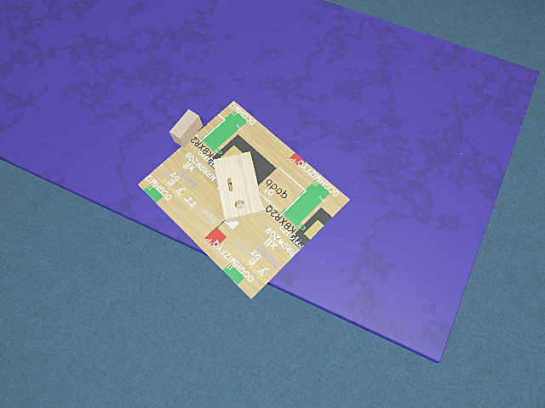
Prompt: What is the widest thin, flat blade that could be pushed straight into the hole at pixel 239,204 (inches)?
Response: 0.8 inches

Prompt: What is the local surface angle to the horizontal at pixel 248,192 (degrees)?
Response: 0 degrees

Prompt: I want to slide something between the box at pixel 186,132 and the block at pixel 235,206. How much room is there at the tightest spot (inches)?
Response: 3.3 inches

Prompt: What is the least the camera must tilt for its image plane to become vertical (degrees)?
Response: 69 degrees

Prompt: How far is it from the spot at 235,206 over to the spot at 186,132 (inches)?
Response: 8.0 inches

